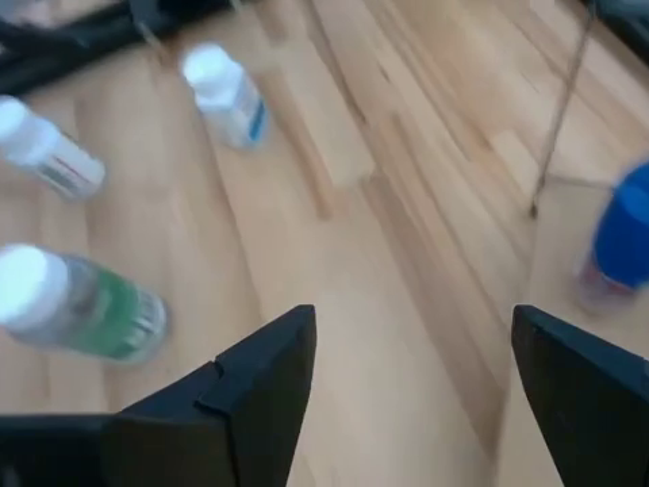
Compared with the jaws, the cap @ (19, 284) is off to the left.
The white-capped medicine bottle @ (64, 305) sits 259 mm from the gripper's fingertips.
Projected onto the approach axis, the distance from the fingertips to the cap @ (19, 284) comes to 138 mm.
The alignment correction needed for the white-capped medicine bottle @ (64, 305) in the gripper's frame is 203 mm to the left and 73 mm down.
